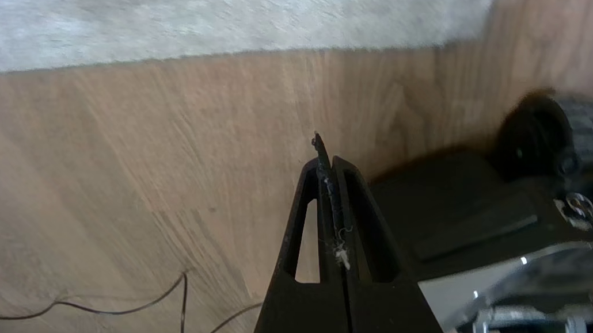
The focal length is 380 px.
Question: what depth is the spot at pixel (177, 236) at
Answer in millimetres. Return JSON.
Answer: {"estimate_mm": 680}

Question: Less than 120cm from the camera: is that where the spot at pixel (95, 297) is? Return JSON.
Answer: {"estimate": true}

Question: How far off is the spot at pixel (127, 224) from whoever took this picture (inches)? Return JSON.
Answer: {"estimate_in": 25.6}

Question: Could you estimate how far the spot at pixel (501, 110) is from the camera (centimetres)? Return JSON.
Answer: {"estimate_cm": 53.0}

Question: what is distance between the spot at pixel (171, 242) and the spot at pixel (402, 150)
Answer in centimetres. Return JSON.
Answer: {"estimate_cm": 44.3}

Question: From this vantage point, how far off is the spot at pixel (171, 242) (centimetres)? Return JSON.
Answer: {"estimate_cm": 69.3}

